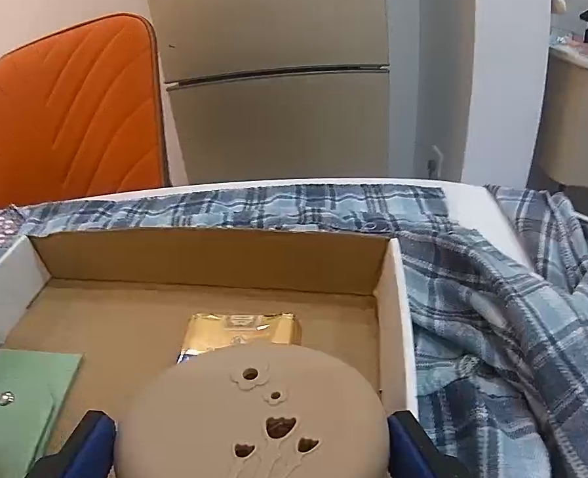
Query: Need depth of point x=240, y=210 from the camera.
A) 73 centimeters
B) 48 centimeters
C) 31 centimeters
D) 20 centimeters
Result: C
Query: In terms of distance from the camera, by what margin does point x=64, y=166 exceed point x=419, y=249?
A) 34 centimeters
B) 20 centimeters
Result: B
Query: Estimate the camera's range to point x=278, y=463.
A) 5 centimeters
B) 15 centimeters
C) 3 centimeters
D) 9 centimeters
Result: D
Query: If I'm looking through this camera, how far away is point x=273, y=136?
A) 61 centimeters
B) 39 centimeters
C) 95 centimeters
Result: C
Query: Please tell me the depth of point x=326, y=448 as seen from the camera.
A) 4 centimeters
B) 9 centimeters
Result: B
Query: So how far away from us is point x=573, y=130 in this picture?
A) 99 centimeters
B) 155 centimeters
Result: A
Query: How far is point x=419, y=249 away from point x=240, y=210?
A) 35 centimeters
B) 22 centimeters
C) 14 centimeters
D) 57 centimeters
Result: C
